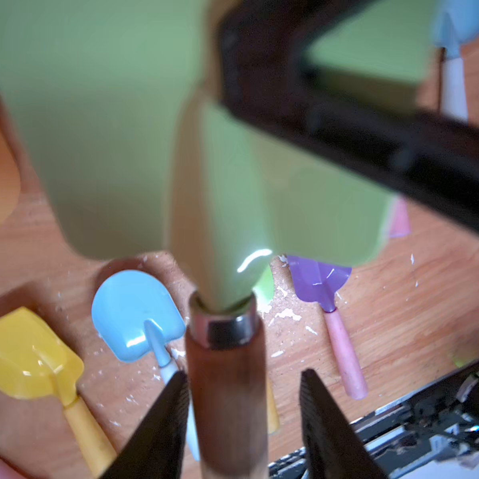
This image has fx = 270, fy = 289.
What distance lies between the yellow shovel and the tips of the gripper?
Answer: around 0.245 m
